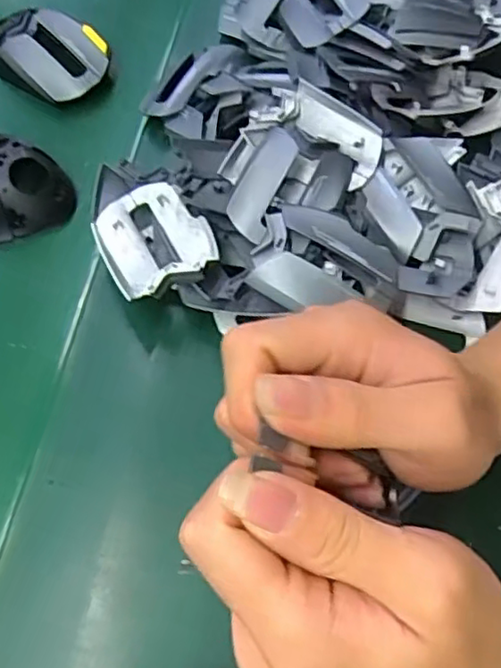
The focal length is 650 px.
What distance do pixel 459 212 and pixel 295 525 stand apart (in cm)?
24.3

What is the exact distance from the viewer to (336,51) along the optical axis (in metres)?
0.428

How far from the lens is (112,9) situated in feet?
2.056

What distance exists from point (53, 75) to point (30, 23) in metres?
0.055

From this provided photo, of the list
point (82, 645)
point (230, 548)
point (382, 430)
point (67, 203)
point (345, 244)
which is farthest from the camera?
point (67, 203)

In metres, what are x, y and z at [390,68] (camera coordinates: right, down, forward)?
(0.094, -0.178, 0.422)

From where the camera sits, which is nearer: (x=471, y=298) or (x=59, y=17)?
(x=471, y=298)

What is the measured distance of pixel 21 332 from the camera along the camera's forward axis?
1.289 feet

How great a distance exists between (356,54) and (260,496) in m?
0.341

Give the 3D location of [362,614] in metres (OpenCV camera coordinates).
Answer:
(0.031, 0.078, 0.186)

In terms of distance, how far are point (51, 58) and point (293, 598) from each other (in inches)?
16.51

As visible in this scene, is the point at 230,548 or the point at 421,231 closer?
the point at 230,548

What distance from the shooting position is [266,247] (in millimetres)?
355

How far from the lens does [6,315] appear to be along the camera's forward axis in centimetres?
39.7

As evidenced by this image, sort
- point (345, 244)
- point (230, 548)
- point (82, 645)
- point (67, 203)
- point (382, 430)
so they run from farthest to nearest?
point (67, 203) → point (345, 244) → point (82, 645) → point (382, 430) → point (230, 548)

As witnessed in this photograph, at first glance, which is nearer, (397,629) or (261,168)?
(397,629)

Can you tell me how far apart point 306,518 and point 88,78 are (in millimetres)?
390

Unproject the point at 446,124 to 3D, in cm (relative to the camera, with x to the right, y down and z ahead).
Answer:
(13.0, -13.9, 42.2)

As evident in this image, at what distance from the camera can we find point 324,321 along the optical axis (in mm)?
216

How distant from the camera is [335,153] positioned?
0.383m

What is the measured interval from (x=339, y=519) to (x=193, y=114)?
1.016 ft

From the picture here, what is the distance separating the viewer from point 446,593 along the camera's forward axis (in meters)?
0.185

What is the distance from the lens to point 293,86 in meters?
0.414
